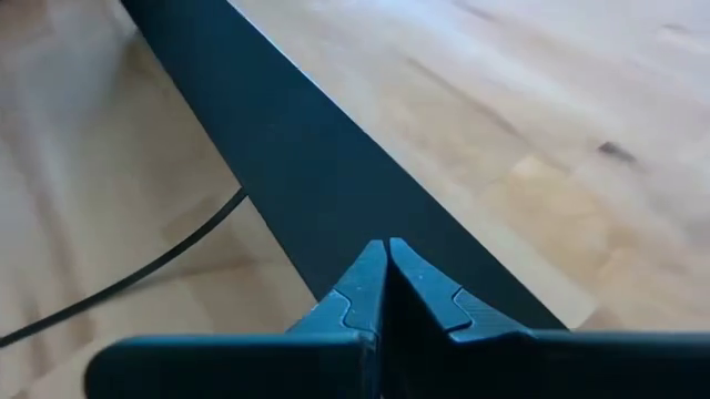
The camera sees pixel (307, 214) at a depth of 14.2 cm.
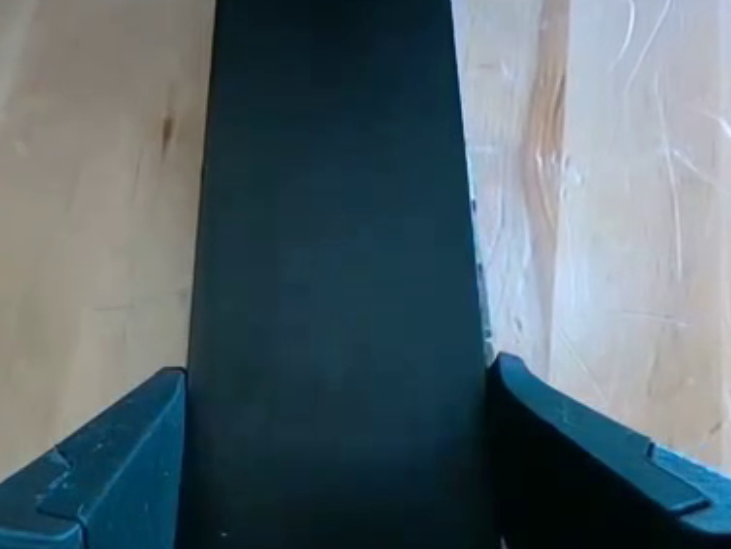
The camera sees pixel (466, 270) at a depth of 10.6 cm.
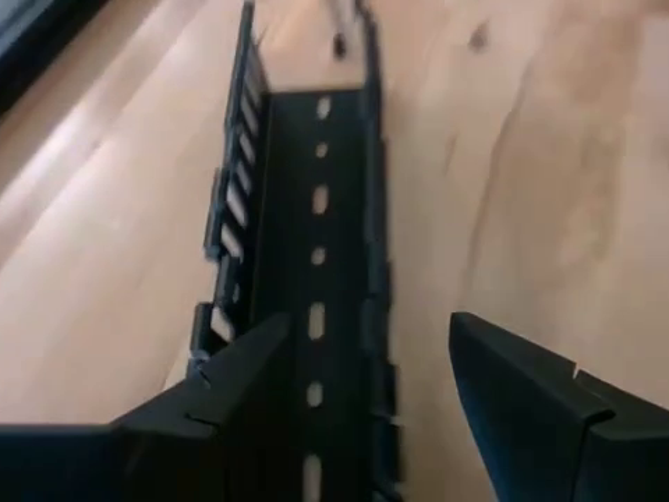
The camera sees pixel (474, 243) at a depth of 16.8 cm.
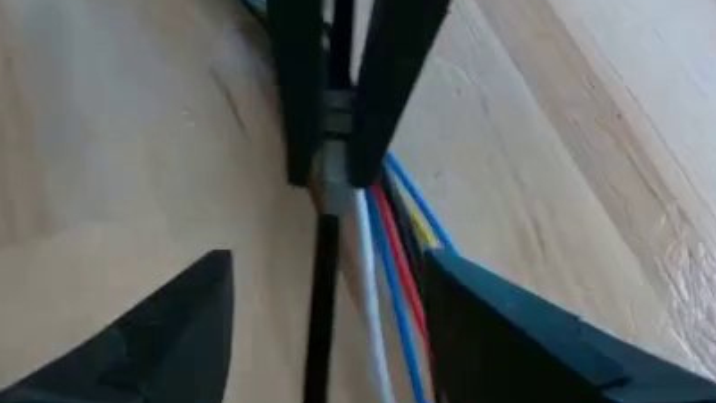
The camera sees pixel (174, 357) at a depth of 6.3 cm.
